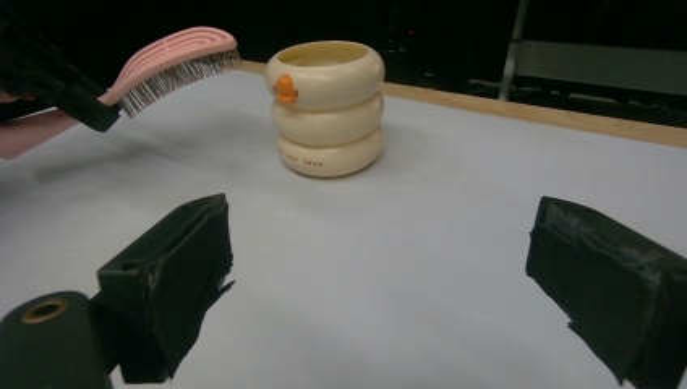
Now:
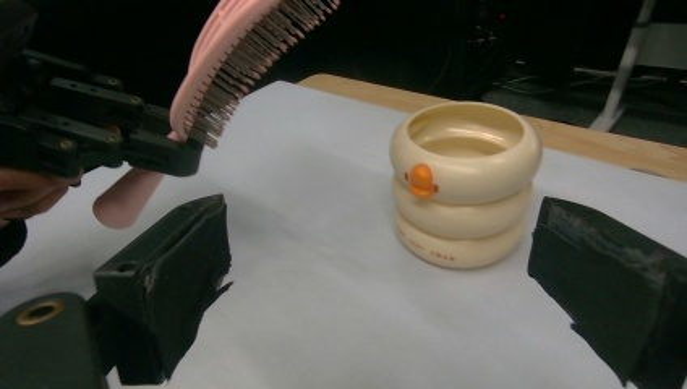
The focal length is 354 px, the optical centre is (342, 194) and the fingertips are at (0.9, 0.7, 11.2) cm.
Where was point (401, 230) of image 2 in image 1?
[281, 150]
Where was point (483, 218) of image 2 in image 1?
[343, 124]
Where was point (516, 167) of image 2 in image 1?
[364, 76]
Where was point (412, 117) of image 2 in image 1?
[285, 50]
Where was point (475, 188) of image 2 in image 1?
[329, 92]
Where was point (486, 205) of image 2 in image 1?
[343, 110]
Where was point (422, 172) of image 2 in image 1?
[284, 80]
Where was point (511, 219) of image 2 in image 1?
[367, 126]
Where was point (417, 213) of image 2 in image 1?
[288, 124]
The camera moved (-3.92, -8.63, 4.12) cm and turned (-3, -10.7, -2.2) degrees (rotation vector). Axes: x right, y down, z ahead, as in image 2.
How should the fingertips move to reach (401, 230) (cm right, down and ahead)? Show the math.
Same point in image 1: (281, 150)
Lens distortion: small
Without the rotation = (281, 150) rotated by (3, 10.7, 2.2) degrees = (350, 131)
Parallax in y = 131 - 230 = -99 px
Pixels from centre = 131 - 194 = -63 px
Depth = (focal length * move down - pixels from centre * move ahead) / parallax = (354 * (-8.63) - (-63) * 4.12) / (-99) = (-3055.02 - (-259.56)) / (-99) = -2795.46 / (-99) = 28.2 cm
Right of the camera = (x - centre x) * depth / focal length = (401 - 342) * 28.2 / 354 = 4.7 cm
Down from the camera = (y - centre y) * depth / focal length = (230 - 194) * 28.2 / 354 = 2.9 cm
From the fingertips = (right, down, depth) - fingertips = (4.7, 2.9, 28.2) - (0.9, 0.7, 11.2) = (3.8, 2.2, 17.0) cm
Between the fingers? no
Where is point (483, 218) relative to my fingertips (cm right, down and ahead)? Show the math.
Same point in image 1: (343, 124)
Lens distortion: small
Without the rotation = (343, 124) rotated by (3, 10.7, 2.2) degrees = (414, 104)
Parallax in y = 104 - 218 = -114 px
Pixels from centre = 104 - 194 = -90 px
Depth = (focal length * move down - pixels from centre * move ahead) / parallax = (354 * (-8.63) - (-90) * 4.12) / (-114) = (-3055.02 - (-370.8)) / (-114) = -2684.22 / (-114) = 23.5 cm
Right of the camera = (x - centre x) * depth / focal length = (483 - 342) * 23.5 / 354 = 9.4 cm
Down from the camera = (y - centre y) * depth / focal length = (218 - 194) * 23.5 / 354 = 1.6 cm
From the fingertips = (right, down, depth) - fingertips = (9.4, 1.6, 23.5) - (0.9, 0.7, 11.2) = (8.5, 0.9, 12.3) cm
Between the fingers? no
